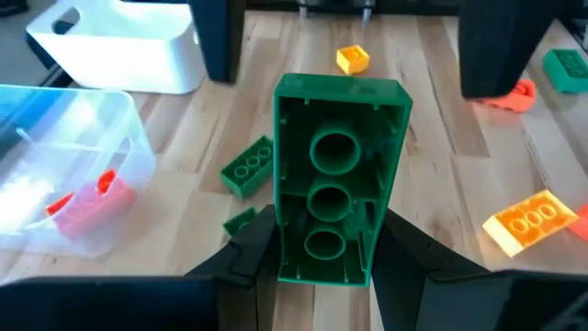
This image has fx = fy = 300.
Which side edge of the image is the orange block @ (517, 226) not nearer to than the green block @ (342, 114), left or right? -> left
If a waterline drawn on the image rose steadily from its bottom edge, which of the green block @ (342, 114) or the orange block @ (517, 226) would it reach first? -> the orange block
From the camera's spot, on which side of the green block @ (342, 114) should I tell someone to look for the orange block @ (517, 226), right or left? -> right
